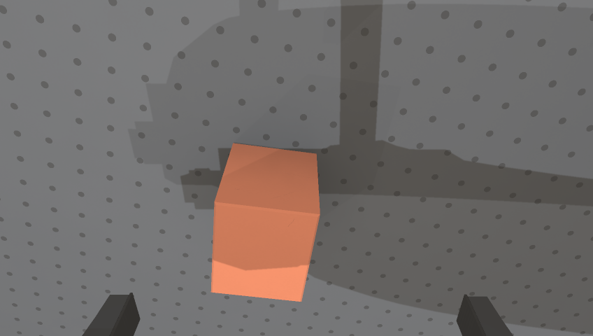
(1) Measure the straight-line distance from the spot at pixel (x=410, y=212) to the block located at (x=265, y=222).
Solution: 9.4 centimeters
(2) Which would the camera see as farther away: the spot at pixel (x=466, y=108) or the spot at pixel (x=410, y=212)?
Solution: The spot at pixel (x=410, y=212)
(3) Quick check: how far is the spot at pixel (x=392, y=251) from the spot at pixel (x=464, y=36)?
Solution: 12.2 centimeters
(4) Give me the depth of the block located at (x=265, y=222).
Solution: 15.7 centimeters
